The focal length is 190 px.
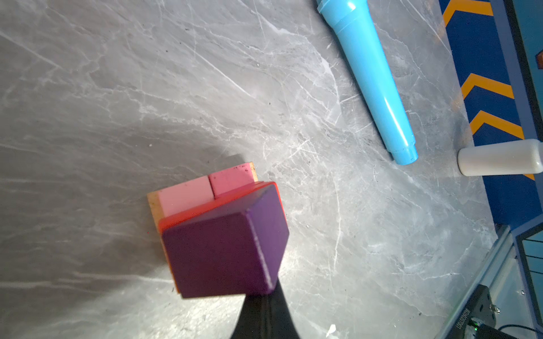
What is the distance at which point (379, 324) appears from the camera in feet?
0.719

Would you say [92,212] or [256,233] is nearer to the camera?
[256,233]

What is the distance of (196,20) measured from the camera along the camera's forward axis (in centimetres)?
15.7

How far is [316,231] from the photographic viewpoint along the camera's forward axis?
0.628ft

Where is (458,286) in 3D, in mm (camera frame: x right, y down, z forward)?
(314, 183, 308)

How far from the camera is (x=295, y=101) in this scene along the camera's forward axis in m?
0.195

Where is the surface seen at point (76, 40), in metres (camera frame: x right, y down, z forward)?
(-0.120, -0.075, 0.121)

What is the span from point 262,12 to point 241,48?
0.049 m

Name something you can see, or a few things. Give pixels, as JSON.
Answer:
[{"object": "red brick", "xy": [188, 215]}]

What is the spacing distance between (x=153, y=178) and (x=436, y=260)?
0.392 m

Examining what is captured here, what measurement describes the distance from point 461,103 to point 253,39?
18.23 inches

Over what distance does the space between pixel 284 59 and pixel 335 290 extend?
0.746 feet

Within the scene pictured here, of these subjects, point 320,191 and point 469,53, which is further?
point 469,53

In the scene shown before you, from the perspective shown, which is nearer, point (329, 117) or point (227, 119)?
point (227, 119)

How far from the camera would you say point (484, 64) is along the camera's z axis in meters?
0.418

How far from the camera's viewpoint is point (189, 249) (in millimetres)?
74

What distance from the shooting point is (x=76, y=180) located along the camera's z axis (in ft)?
0.376

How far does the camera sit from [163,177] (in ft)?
0.443
